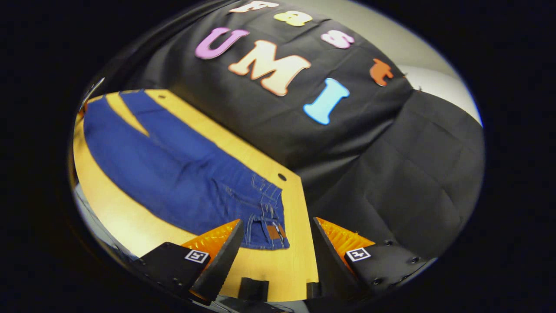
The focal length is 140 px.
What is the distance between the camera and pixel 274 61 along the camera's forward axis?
20.08 inches

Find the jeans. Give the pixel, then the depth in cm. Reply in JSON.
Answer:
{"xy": [183, 174], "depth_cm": 28.2}

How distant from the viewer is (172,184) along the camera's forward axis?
23.7 centimetres

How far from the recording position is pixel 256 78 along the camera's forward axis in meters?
0.559

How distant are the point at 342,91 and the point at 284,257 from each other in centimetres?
84.1

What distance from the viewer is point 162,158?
0.846 feet

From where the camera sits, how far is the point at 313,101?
2.072 feet

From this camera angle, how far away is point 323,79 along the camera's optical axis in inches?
22.31

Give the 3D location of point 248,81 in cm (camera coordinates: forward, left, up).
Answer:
(56.6, 14.9, 43.6)

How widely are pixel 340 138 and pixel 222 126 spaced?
688 mm

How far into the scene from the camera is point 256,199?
42.2 centimetres

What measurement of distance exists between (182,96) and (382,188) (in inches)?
50.23

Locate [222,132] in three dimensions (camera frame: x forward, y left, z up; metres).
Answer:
(0.660, 0.288, 0.158)

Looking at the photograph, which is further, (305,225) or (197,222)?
(305,225)

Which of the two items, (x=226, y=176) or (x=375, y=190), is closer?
(x=226, y=176)

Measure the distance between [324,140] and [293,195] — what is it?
0.390 m

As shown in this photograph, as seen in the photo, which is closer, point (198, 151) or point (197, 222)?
point (197, 222)

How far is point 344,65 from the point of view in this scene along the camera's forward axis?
51.7cm
